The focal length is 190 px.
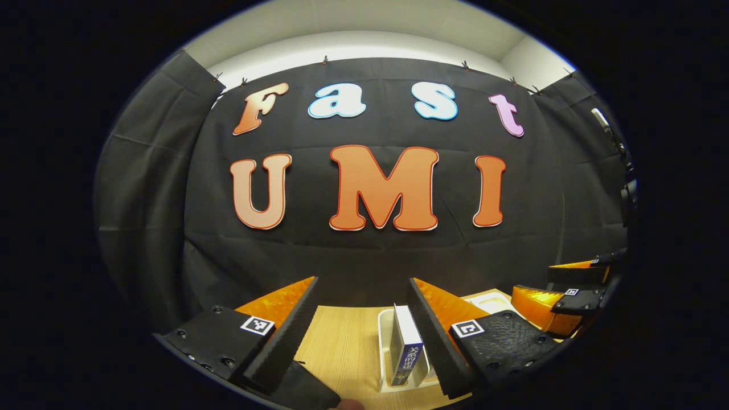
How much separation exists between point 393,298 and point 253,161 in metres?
0.89

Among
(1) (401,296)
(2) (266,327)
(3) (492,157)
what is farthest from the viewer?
(1) (401,296)

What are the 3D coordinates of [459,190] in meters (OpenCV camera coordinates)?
(0.371, -0.075, 0.608)

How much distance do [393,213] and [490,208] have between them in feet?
1.27

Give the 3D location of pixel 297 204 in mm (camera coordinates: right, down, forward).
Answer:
(-238, -17, 653)

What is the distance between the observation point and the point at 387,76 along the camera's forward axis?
23.49 inches

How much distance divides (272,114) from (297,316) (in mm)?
868

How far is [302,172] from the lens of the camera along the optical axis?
0.65 m

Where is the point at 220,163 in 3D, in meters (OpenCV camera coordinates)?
(-0.677, -0.246, 0.662)

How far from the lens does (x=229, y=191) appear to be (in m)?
0.67

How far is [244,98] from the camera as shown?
0.65 metres

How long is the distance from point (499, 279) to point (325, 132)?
3.650 ft

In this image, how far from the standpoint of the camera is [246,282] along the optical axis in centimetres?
69.7

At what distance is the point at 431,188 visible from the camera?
61.1cm

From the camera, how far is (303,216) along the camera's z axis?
655mm

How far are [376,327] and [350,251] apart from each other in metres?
0.35

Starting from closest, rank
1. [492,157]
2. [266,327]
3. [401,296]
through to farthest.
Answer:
[266,327] → [492,157] → [401,296]

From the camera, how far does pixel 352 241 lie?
65.0 centimetres

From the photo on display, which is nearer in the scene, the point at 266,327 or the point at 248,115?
the point at 266,327

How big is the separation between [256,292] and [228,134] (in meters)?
0.90

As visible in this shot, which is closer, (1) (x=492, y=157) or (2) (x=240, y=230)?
(1) (x=492, y=157)

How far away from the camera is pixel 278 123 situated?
0.65m

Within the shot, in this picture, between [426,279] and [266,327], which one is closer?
[266,327]
